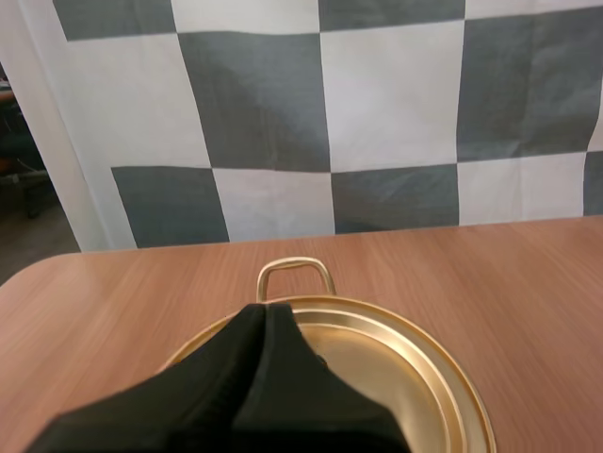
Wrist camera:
- Between pixel [112, 69] and pixel [468, 283], which is nearer the lens?
- pixel [468, 283]
- Between pixel [401, 135] and pixel [96, 372], which is nearer the lens?
- pixel [96, 372]
- Between pixel [489, 203] and pixel [5, 237], which is nearer the lens?
- pixel [489, 203]
- Need depth of pixel [168, 278] from the camera. Give it in centimeters.
- approx. 40.6 centimetres
